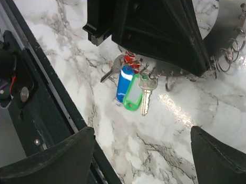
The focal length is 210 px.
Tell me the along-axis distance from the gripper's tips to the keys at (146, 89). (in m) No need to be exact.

The keys at (146, 89) is 0.10 m ahead.

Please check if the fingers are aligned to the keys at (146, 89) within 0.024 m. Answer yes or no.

No.

